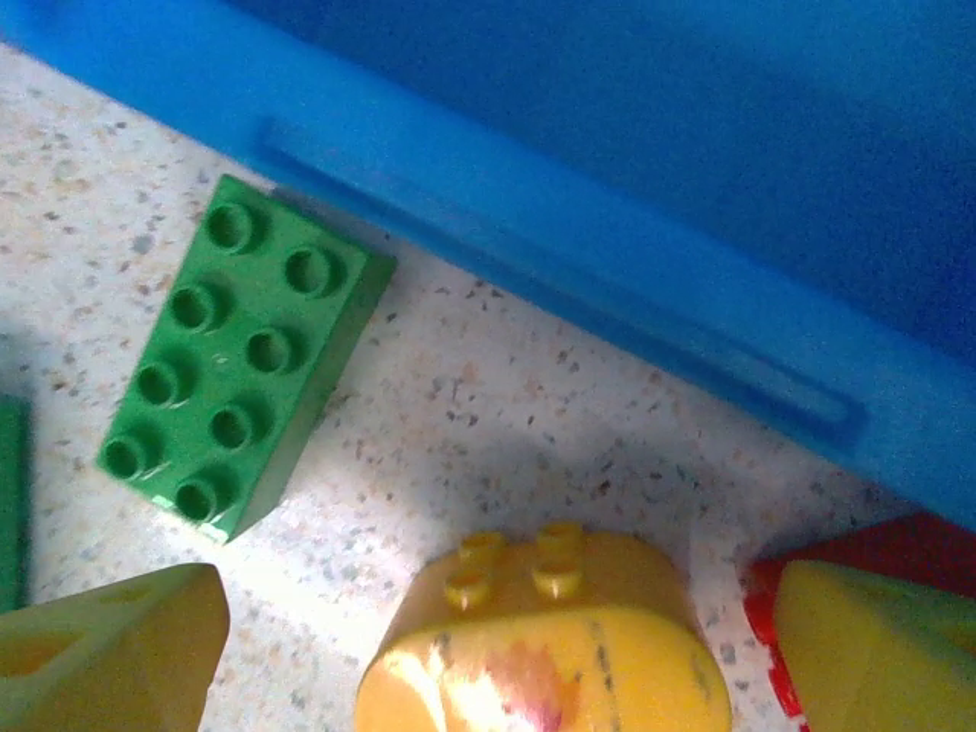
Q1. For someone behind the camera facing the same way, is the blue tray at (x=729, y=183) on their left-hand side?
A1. no

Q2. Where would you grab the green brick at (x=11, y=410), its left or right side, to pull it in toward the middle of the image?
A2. right

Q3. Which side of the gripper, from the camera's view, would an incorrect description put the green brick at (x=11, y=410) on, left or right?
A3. right

